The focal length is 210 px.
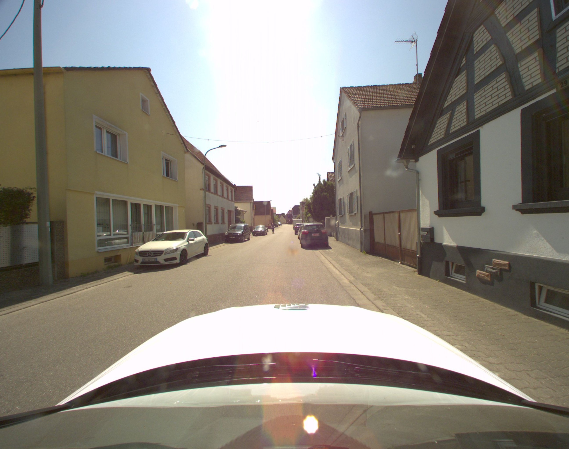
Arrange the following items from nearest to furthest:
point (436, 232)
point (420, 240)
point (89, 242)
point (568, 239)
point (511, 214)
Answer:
1. point (568, 239)
2. point (511, 214)
3. point (436, 232)
4. point (420, 240)
5. point (89, 242)

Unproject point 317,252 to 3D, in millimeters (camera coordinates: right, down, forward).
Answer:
(1578, 1538, 11491)

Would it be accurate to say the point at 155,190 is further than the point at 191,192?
No

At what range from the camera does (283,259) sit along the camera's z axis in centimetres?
922

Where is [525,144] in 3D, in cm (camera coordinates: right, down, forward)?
(357, -116, 320)

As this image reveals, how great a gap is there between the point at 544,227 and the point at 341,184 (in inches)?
483

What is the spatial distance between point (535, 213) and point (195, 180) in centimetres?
1896

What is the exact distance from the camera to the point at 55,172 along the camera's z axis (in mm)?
6928

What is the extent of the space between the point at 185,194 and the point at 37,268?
889 centimetres

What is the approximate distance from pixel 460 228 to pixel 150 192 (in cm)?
1255

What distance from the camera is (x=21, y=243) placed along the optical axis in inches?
239

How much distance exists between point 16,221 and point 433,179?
1113cm

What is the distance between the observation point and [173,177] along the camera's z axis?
13.4 metres

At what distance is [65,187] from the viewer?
6925 mm

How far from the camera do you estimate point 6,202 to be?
5.56 metres

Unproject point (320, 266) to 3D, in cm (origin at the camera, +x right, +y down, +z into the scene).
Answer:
(113, 152, 757)

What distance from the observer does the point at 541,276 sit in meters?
3.00

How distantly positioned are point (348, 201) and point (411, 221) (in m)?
6.11

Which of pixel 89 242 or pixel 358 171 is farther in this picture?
pixel 358 171

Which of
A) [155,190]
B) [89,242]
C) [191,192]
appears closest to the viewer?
[89,242]

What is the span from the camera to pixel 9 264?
5788 millimetres

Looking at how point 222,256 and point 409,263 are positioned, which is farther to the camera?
point 222,256

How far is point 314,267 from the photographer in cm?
735
